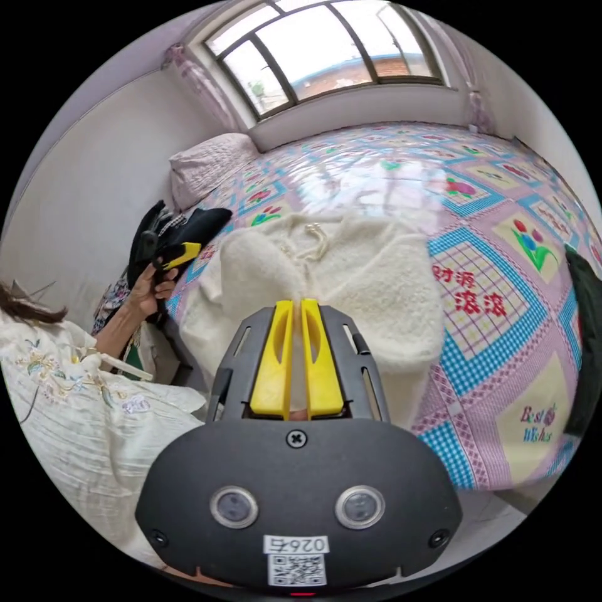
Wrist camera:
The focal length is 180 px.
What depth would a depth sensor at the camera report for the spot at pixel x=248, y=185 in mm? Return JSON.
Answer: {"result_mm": 1086}
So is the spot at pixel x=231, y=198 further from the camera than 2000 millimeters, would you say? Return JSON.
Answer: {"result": false}
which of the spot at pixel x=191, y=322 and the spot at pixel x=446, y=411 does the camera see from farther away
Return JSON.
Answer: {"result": "spot at pixel x=191, y=322"}
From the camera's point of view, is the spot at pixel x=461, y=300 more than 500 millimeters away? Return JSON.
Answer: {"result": false}
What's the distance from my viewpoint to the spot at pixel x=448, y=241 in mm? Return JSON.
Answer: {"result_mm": 295}
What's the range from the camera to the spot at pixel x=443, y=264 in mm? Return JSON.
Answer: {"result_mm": 279}
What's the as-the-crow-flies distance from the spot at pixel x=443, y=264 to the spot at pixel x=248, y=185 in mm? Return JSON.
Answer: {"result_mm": 1324}
